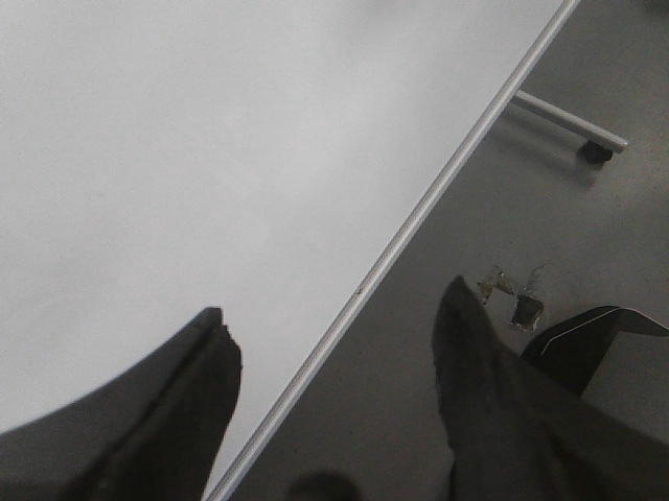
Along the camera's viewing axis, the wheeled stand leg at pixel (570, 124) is 102 centimetres out.
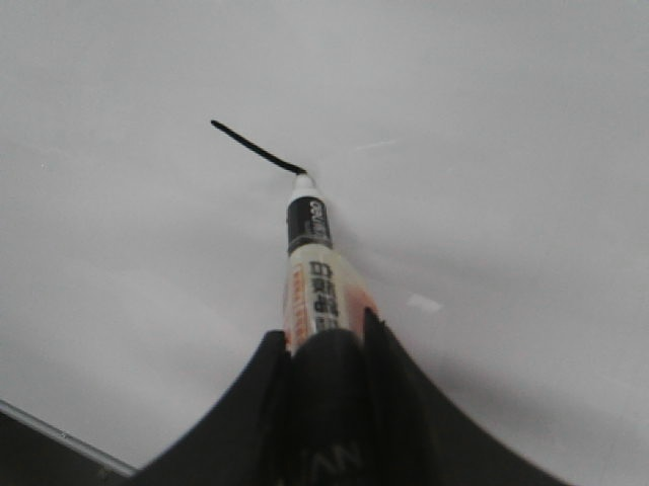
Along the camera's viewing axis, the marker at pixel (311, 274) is 15 centimetres out.
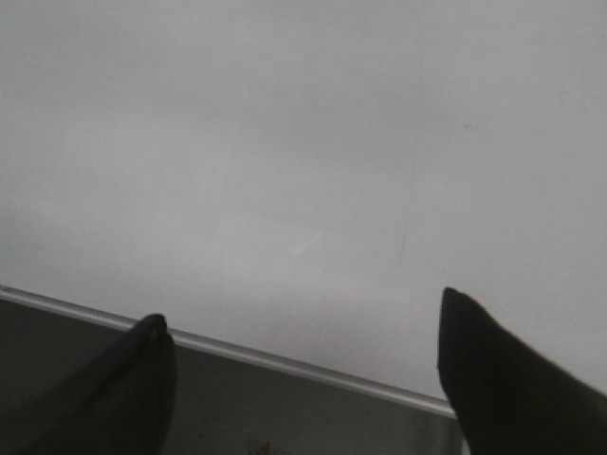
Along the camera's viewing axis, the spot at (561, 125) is 28 centimetres out.
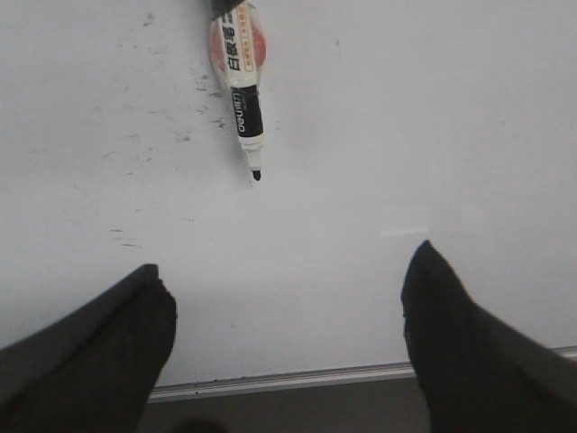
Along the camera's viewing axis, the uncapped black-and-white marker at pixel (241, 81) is 23 centimetres out.
